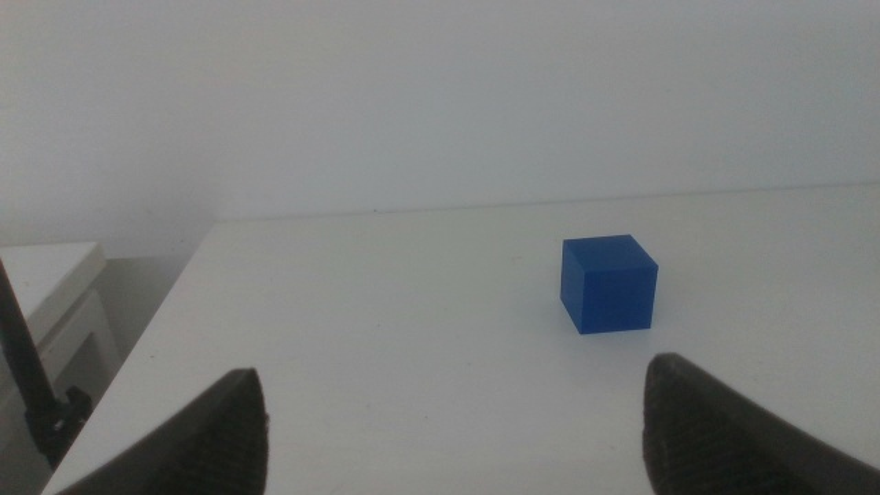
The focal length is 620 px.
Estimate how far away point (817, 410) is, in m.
0.36
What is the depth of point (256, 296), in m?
0.51
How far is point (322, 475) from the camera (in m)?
0.34
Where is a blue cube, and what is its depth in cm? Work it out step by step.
Pixel: (609, 268)
Edges: (605, 236), (613, 331)
Apparent span = sqrt((613 - 605)^2 + (331 - 236)^2) = 95 px
Actual span: about 6.9 cm
Depth = focal length * actual span / apparent span = 620 * 6.9 / 95 = 45.0 cm
